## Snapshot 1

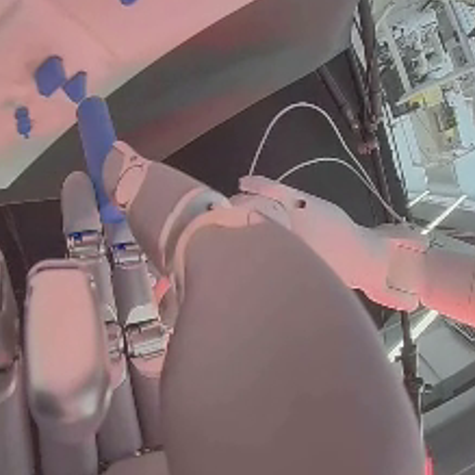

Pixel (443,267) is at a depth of 39.0 cm.
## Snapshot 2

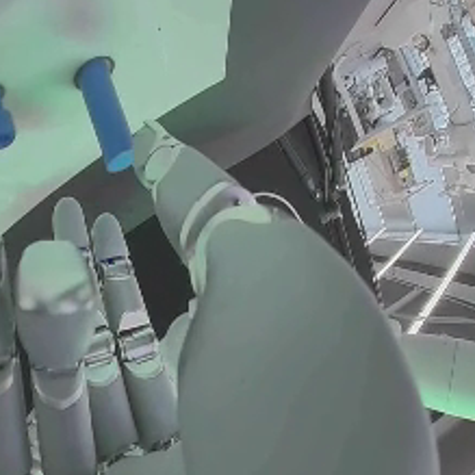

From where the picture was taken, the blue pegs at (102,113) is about 11.9 cm away.
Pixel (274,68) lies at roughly 28.0 cm from the camera.
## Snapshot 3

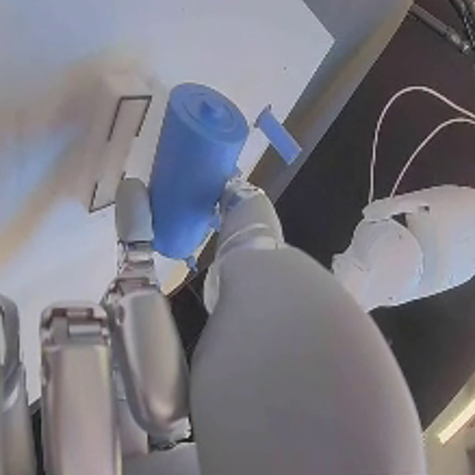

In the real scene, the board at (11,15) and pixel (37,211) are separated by 7.7 cm, point to point.
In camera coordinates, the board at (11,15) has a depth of 5.9 cm.
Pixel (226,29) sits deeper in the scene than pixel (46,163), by 4.2 cm.
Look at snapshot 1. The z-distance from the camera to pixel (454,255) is 38.5 cm.
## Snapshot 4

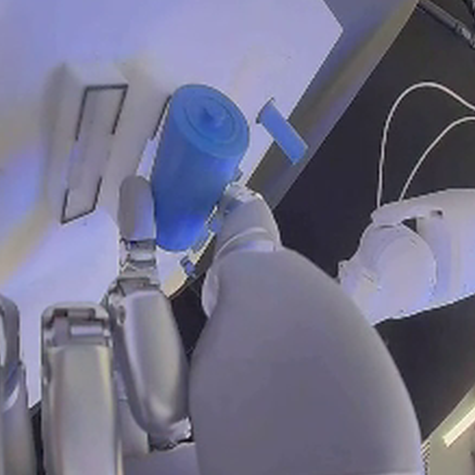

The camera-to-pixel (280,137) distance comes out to 22.0 cm.
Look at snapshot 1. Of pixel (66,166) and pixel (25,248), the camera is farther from pixel (25,248).
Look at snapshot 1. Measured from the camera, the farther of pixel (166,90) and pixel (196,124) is pixel (196,124).
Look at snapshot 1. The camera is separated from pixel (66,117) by 28.8 cm.
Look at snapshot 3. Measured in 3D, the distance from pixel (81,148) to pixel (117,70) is 3.3 cm.
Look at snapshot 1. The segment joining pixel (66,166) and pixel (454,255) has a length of 61.2 cm.
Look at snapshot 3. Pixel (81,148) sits 11.7 cm from the camera.
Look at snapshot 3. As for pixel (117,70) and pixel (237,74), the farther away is pixel (237,74).
